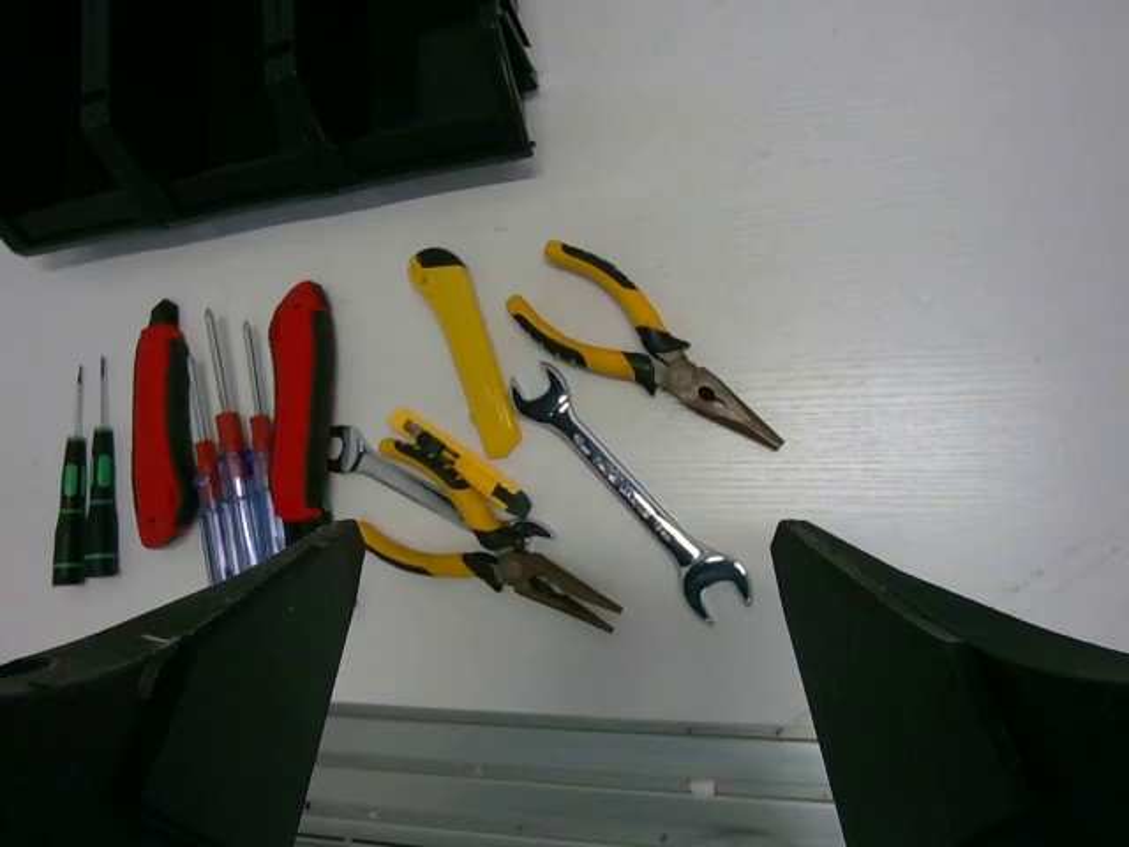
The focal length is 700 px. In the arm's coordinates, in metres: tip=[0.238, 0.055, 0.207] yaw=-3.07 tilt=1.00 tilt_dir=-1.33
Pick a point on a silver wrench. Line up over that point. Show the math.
Silver wrench: at (702, 565)
Where the gripper would land: (680, 527)
Gap right in the image ≈ 0.011 m
Gap up in the image ≈ -0.020 m
Image right, in the arm's axes = (cos(yaw), sin(yaw)) = (cos(-3.07), sin(-3.07)) = (-0.997, -0.072)
Image up, in the arm's axes = (-sin(yaw), cos(yaw)) = (0.072, -0.997)
Move = gap right × image right + gap up × image up = 0.011 × (-0.997, -0.072) + (-0.020) × (0.072, -0.997) = (-0.012, 0.019) m
Goal = tip + move = (0.238, 0.055) + (-0.012, 0.019) = (0.226, 0.074) m
Distance to move = √((-0.012)² + 0.019²) = 0.022 m
Lined up to begin with (within 0.02 m)? 0.022 ≥ 0.02, so no
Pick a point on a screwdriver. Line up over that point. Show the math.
Screwdriver: at (67, 572)
Where the gripper would land: (680, 527)
Gap right in the image ≈ -0.386 m
Gap up in the image ≈ -0.025 m
Image right, in the arm's axes = (cos(yaw), sin(yaw)) = (cos(-3.07), sin(-3.07)) = (-0.997, -0.072)
Image up, in the arm's axes = (-sin(yaw), cos(yaw)) = (0.072, -0.997)
Move = gap right × image right + gap up × image up = -0.386 × (-0.997, -0.072) + (-0.025) × (0.072, -0.997) = (0.383, 0.053) m
Goal = tip + move = (0.238, 0.055) + (0.383, 0.053) = (0.621, 0.108) m
Distance to move = √(0.383² + 0.053²) = 0.387 m
Lined up to begin with (within 0.02 m)? 0.387 ≥ 0.02, so no
